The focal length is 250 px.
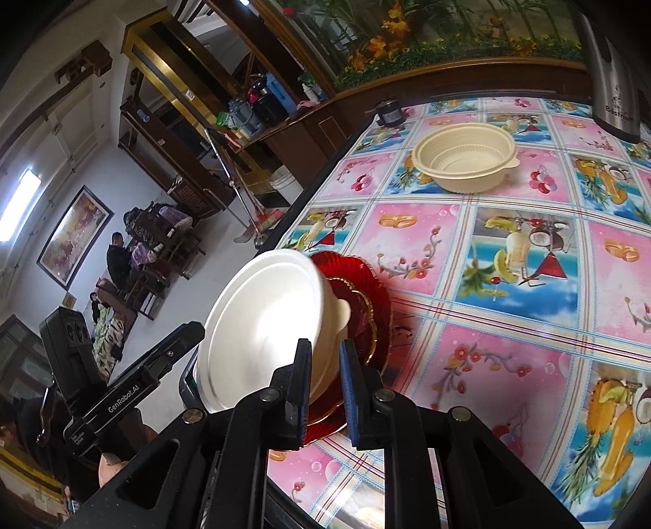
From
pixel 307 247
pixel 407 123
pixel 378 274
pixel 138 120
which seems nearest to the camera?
pixel 378 274

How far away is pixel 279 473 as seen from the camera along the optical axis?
185mm

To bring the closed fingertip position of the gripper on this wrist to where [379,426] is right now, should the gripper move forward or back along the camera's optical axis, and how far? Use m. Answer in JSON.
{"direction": "back", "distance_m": 0.063}

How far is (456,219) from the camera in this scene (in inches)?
9.93

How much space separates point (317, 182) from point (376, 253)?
0.914ft

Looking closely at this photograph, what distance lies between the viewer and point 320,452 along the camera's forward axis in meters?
0.18

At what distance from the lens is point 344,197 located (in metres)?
0.41

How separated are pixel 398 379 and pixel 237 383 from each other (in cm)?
14.2

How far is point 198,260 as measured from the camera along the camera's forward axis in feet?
9.74

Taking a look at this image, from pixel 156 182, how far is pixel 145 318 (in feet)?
8.08

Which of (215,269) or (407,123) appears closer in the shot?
(407,123)

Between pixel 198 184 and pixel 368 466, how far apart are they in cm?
388.4

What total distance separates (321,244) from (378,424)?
0.31 meters

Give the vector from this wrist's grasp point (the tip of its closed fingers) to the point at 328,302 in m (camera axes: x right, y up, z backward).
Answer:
(0.004, 0.023, -0.030)

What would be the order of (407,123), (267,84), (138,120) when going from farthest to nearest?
(138,120)
(267,84)
(407,123)

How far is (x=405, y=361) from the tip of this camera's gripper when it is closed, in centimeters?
10.7

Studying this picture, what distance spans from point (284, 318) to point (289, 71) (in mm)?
1674

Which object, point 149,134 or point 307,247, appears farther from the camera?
point 149,134

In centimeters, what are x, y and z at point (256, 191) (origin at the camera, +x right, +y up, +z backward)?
(-66.2, 90.3, -234.9)

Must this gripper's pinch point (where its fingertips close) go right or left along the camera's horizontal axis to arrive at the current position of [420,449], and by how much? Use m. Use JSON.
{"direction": "right", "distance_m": 0.025}

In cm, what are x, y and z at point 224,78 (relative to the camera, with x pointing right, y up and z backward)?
(-84.0, 175.4, -151.0)

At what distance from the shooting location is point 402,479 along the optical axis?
0.04 m

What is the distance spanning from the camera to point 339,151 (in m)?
0.55

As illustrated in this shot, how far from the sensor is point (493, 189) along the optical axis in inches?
9.45

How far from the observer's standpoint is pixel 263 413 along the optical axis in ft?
0.22

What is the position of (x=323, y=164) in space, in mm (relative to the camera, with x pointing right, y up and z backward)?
(13, 777, -1542)

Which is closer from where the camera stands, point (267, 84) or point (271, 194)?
point (267, 84)
